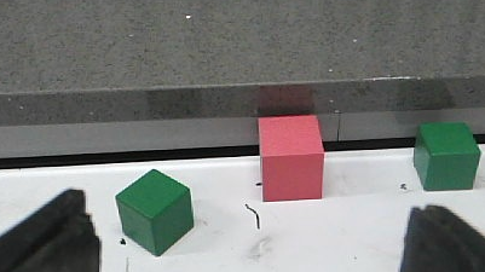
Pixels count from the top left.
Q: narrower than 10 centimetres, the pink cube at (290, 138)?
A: Yes
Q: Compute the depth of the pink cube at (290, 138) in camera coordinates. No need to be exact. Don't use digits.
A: Fifty-seven centimetres
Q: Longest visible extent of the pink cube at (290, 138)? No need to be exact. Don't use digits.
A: Eight centimetres
